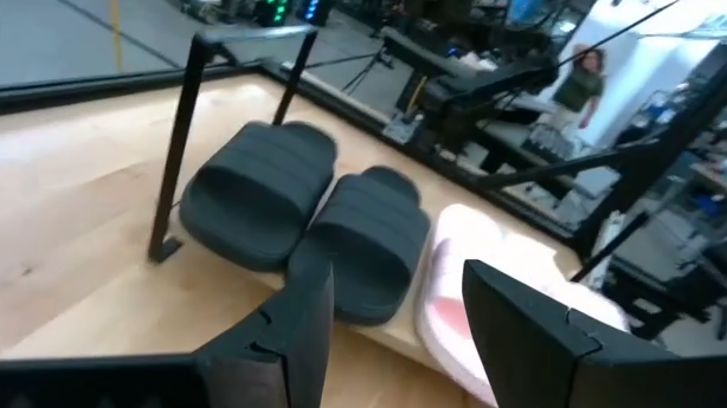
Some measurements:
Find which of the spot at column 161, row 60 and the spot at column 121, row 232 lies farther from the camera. the spot at column 161, row 60
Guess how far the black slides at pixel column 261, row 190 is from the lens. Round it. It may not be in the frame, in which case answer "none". 0.29 m
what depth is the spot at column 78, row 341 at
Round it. 0.23 m
